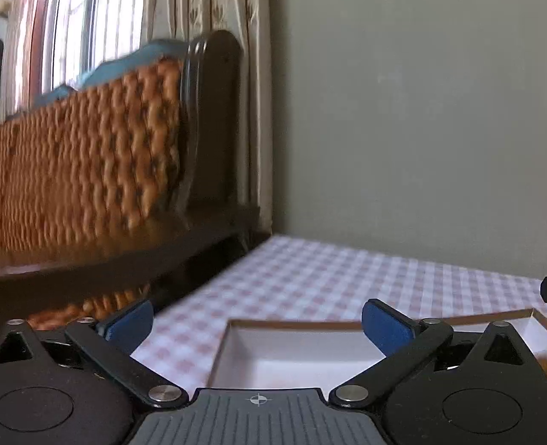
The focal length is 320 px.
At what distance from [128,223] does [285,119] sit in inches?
14.04

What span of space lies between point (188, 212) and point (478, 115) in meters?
0.515

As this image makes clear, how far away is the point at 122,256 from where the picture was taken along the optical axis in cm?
32.6

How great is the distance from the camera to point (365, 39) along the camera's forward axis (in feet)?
1.629

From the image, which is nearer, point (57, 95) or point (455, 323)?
point (455, 323)

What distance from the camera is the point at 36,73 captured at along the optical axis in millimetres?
1232

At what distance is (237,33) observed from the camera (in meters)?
0.545

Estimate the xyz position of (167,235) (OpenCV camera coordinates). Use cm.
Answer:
(-14.0, 1.7, 40.6)

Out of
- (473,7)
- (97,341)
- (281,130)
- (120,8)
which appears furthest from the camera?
(120,8)

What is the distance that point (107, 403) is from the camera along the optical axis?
0.052 meters

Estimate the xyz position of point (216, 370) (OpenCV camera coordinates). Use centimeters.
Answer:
(-4.0, 10.7, 21.0)

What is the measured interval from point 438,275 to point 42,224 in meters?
0.931

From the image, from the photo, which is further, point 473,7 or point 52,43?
point 52,43

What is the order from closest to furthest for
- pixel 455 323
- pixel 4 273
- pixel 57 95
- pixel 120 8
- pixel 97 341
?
pixel 97 341 < pixel 4 273 < pixel 455 323 < pixel 57 95 < pixel 120 8

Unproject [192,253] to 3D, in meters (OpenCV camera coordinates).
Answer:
(-0.115, 0.043, 0.441)

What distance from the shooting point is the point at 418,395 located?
57mm

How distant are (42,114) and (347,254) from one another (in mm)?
982

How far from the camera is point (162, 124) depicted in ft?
1.663

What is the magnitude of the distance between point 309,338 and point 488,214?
1.367ft

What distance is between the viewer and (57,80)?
4.417 ft

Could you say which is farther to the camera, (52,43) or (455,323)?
(52,43)

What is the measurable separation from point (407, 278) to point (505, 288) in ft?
0.552

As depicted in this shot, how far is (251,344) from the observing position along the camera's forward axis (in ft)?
0.879
